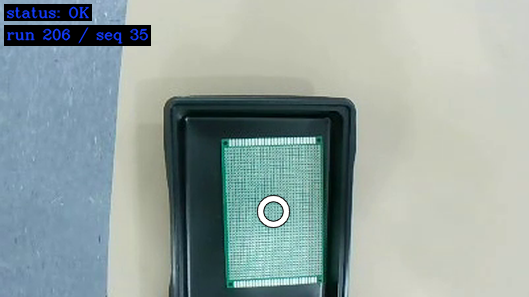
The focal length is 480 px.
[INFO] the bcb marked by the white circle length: 0.12 m
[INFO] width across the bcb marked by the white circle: 0.08 m
